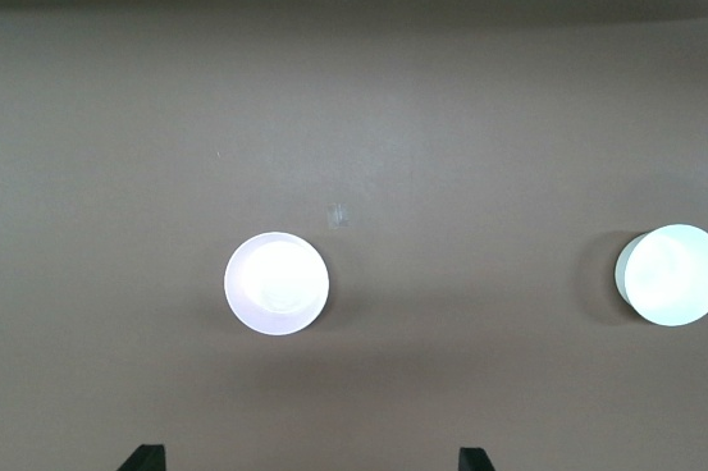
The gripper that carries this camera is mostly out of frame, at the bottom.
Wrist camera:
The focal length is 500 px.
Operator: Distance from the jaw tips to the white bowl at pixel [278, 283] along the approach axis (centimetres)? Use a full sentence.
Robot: The forward distance from the fingertips along the tool axis to the white bowl at pixel [278, 283] is 44 centimetres.
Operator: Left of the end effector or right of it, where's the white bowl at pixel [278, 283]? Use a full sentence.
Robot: Relative to the gripper, the white bowl at pixel [278, 283] is on the left.
